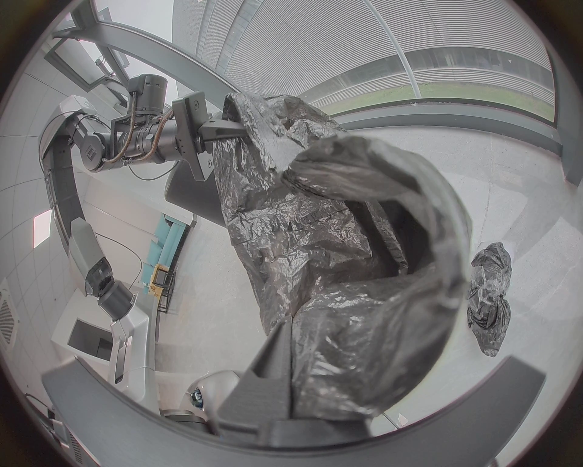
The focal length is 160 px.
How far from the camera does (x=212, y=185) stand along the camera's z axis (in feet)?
1.268

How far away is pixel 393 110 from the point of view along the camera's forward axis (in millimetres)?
402

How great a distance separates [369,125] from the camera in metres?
0.502

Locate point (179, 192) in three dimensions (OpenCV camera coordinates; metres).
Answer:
(-0.302, -0.109, 0.361)

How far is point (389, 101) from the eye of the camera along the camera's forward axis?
41.2 centimetres

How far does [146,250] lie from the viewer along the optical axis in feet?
11.410

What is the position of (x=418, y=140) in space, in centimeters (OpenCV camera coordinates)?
(38.2, -27.7, 34.3)

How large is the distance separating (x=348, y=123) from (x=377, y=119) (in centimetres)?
14.0

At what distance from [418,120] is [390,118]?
0.104m

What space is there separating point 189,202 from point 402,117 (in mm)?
721

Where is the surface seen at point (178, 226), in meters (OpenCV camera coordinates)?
(-2.949, -0.197, 3.590)

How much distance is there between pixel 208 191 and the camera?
15.41 inches

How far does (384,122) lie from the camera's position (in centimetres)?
44.3

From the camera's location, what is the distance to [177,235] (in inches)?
143.07

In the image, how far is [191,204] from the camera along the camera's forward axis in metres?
0.403
